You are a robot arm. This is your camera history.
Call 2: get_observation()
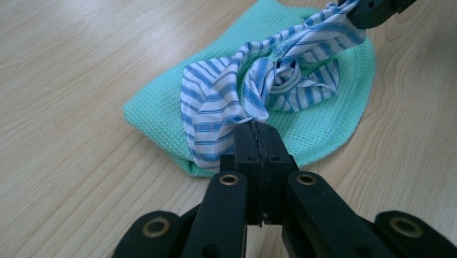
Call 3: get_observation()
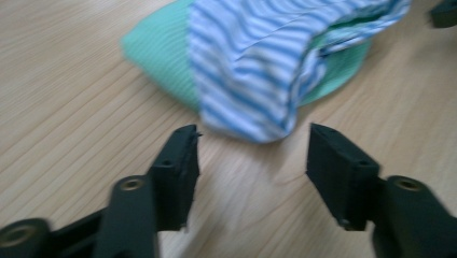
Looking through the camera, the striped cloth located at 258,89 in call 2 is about 11.3 cm away.
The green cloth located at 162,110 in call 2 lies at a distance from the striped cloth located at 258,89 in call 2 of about 6.8 cm.
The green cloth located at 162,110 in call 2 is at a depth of 14.9 cm.
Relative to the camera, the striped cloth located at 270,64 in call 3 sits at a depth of 11.6 cm.
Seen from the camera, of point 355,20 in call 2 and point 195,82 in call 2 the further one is point 195,82 in call 2.
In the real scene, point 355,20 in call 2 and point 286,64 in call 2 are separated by 4.6 cm, point to point.
